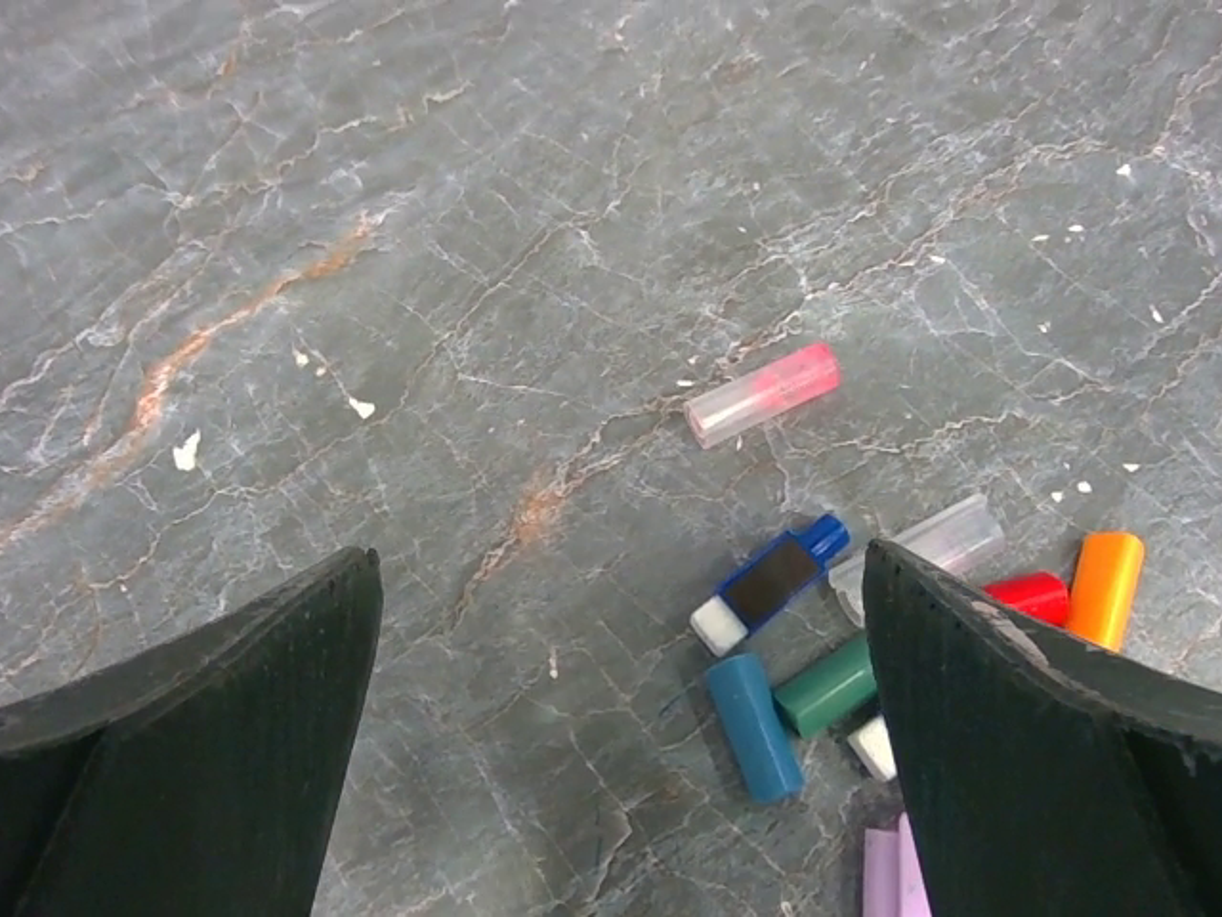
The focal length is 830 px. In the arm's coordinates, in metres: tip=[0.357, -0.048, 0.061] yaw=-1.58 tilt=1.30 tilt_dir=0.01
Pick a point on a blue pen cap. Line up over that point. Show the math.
Blue pen cap: pixel (739, 686)
Spot straight below the gripper: (639, 625)
Offset right in the image ≈ 0.022 m
Offset up in the image ≈ -0.016 m
Image right, in the arm's axes = (cos(yaw), sin(yaw)) = (cos(-1.58), sin(-1.58)) = (-0.009, -1.000)
Image up, in the arm's axes = (-sin(yaw), cos(yaw)) = (1.000, -0.009)
Move = offset right × image right + offset up × image up = 0.022 × (-0.009, -1.000) + (-0.016) × (1.000, -0.009) = (-0.016, -0.022) m
Target = tip + move = (0.357, -0.048) + (-0.016, -0.022) = (0.341, -0.070) m
Length of the move = √((-0.016)² + (-0.022)²) = 0.027 m
Lined up before moving (within 0.02 m)? 0.027 ≥ 0.02, so no
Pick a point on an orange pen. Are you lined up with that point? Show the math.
Orange pen: pixel (1110, 553)
Spot straight below the gripper: (639, 625)
Offset right in the image ≈ 0.108 m
Offset up in the image ≈ 0.012 m
Image right, in the arm's axes = (cos(yaw), sin(yaw)) = (cos(-1.58), sin(-1.58)) = (-0.009, -1.000)
Image up, in the arm's axes = (-sin(yaw), cos(yaw)) = (1.000, -0.009)
Move = offset right × image right + offset up × image up = 0.108 × (-0.009, -1.000) + 0.012 × (1.000, -0.009) = (0.011, -0.108) m
Target = tip + move = (0.357, -0.048) + (0.011, -0.108) = (0.368, -0.156) m
Length of the move = √(0.011² + (-0.108)²) = 0.109 m
Lined up (within 0.02 m)? 0.109 ≥ 0.02, so no
